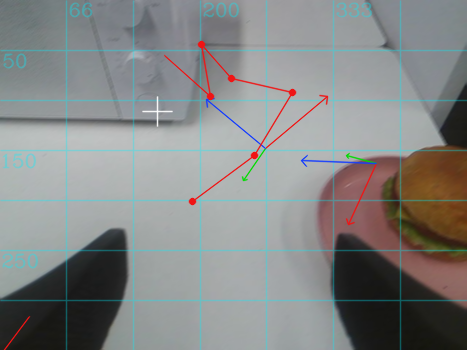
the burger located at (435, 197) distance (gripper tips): 26.6 cm
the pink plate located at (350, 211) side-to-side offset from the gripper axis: right by 13.6 cm
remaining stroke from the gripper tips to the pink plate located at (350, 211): 25.9 cm
